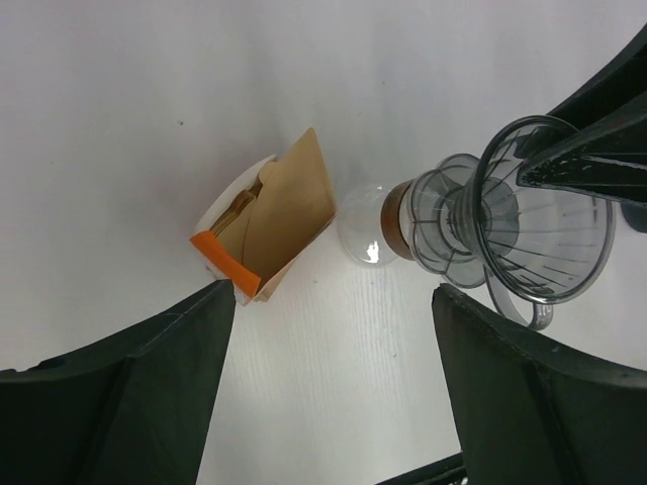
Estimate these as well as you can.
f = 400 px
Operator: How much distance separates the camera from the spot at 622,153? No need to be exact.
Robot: 8 inches.
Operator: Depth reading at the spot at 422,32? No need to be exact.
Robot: 17 inches.
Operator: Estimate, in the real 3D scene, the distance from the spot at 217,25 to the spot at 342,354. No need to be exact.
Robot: 13 inches.
